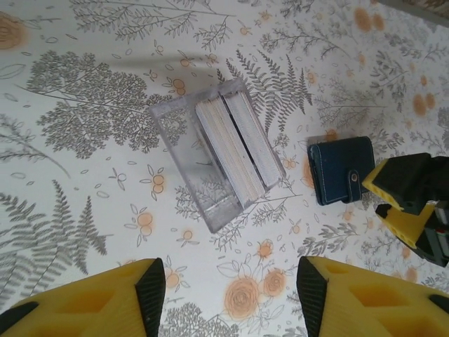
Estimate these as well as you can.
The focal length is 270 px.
To reach the card holder near (x=340, y=169), the credit cards would have to move horizontally in the image, toward the right.
the depth move for the card holder near (x=340, y=169) to reach the credit cards, relative to the camera, is closer
